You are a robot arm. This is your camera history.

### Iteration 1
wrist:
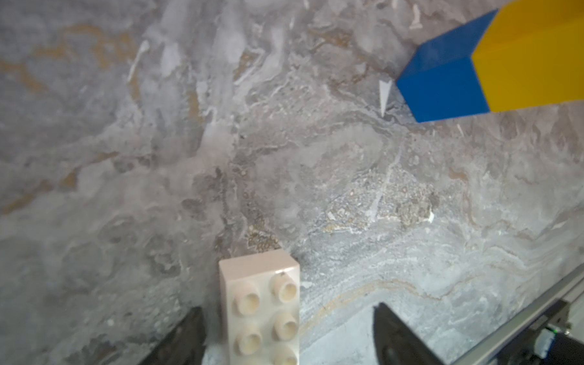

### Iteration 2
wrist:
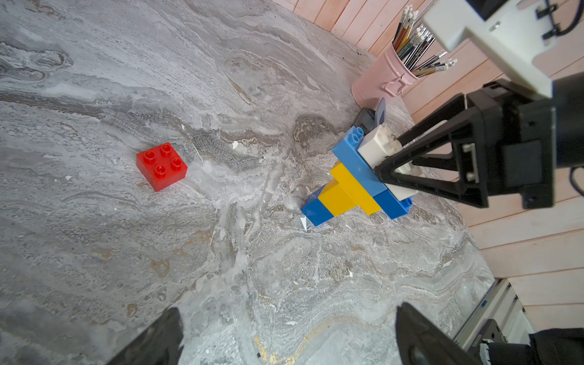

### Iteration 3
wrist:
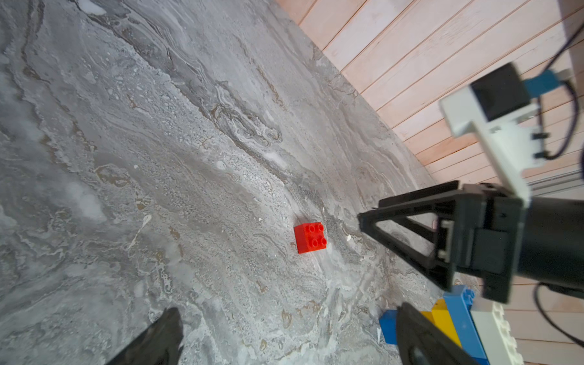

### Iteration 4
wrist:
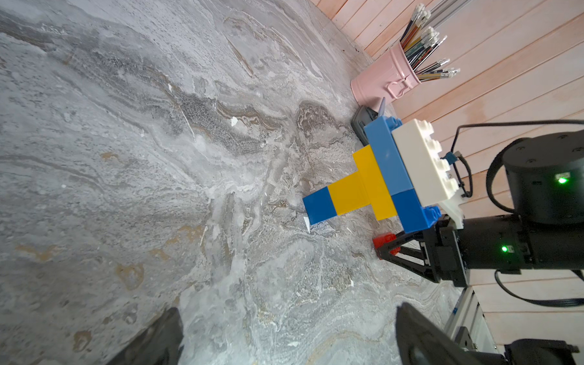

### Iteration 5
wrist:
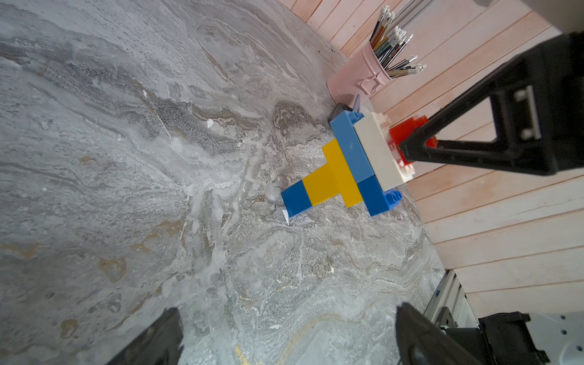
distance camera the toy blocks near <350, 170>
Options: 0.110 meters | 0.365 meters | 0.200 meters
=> 0.200 meters
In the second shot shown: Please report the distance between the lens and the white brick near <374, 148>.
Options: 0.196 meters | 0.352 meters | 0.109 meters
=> 0.196 meters
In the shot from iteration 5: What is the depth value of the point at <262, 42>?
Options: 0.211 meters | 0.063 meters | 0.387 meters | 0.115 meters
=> 0.387 meters
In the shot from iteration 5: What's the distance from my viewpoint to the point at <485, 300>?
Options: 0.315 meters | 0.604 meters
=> 0.604 meters
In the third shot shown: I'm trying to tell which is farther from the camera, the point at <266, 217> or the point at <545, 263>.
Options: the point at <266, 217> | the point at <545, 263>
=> the point at <266, 217>
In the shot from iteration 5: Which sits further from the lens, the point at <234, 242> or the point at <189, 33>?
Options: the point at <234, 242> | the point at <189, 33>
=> the point at <189, 33>
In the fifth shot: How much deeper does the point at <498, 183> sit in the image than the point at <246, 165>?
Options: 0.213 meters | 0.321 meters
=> 0.321 meters
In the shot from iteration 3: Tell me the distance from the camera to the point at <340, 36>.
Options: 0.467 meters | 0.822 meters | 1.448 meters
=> 0.467 meters
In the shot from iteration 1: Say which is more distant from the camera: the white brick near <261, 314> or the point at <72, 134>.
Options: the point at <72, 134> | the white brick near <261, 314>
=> the white brick near <261, 314>
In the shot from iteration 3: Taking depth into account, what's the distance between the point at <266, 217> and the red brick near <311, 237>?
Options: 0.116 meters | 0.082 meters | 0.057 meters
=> 0.057 meters
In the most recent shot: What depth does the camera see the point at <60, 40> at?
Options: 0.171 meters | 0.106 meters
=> 0.171 meters
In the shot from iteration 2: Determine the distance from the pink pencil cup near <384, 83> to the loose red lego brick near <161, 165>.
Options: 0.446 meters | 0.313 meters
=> 0.446 meters
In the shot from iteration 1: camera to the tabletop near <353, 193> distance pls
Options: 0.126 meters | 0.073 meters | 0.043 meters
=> 0.126 meters
